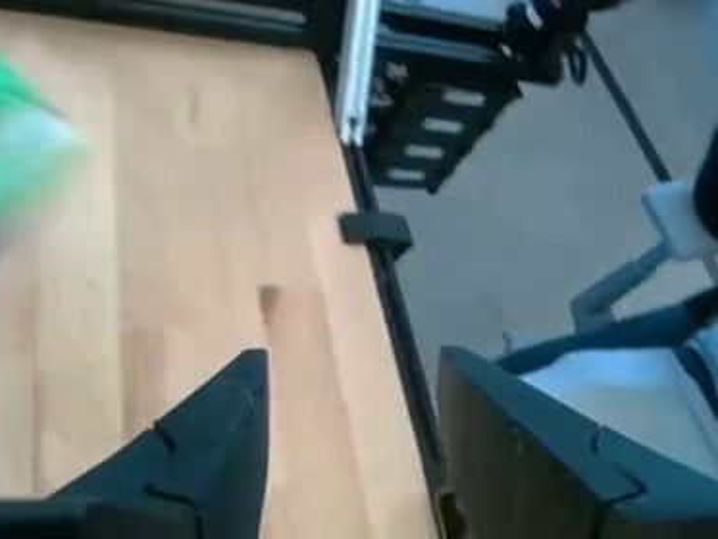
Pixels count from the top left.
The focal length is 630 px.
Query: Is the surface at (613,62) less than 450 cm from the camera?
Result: yes
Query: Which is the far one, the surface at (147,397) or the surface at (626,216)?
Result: surface at (626,216)
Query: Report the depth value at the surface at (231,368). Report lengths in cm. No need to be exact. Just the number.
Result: 10
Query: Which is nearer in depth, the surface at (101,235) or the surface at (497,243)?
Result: surface at (101,235)
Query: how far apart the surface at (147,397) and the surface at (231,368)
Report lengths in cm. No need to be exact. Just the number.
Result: 29
